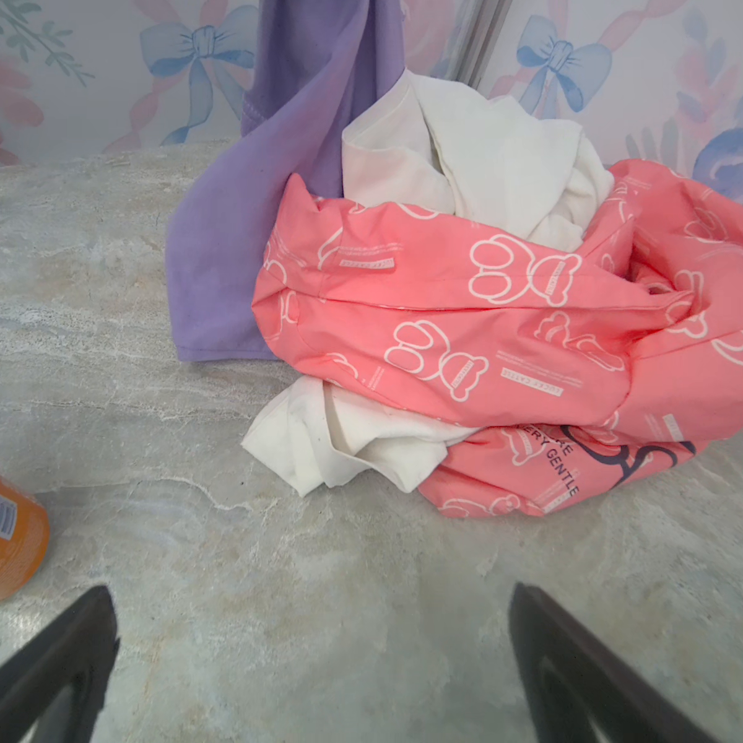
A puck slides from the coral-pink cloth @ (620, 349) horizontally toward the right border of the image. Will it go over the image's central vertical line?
No.
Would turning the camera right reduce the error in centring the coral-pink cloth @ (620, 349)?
Yes.
